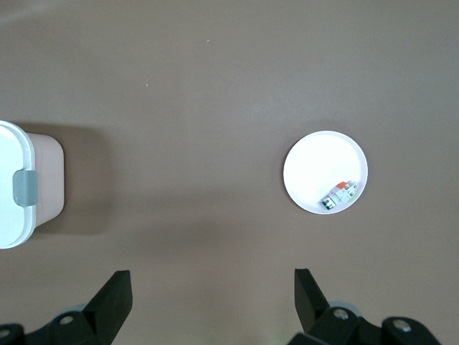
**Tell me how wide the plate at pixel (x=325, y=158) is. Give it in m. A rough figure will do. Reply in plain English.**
The span of the plate at pixel (x=325, y=158) from edge to edge is 0.18 metres.

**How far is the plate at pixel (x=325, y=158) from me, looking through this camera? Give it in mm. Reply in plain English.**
Measured from the camera, the plate at pixel (x=325, y=158) is 620 millimetres away.

